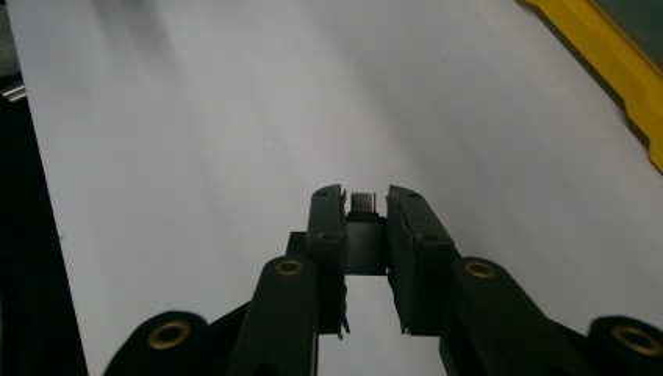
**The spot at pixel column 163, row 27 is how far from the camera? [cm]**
About 24.1 cm

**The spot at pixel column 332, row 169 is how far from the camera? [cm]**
About 19.9 cm

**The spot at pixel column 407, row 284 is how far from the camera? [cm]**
About 7.8 cm

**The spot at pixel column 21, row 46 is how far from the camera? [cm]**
About 24.7 cm

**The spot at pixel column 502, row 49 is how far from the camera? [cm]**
About 21.1 cm

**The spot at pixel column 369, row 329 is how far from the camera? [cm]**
About 17.2 cm

